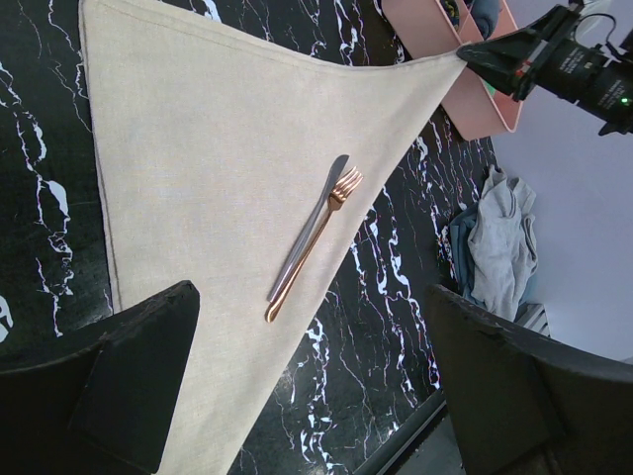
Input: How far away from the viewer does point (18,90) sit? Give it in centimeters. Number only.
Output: 27.2
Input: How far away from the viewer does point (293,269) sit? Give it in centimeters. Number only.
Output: 40.8
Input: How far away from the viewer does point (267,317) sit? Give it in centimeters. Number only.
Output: 38.3
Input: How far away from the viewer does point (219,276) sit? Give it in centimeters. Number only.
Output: 35.5
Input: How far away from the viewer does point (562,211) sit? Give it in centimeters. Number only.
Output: 78.0
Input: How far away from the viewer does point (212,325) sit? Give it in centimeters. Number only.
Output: 34.5
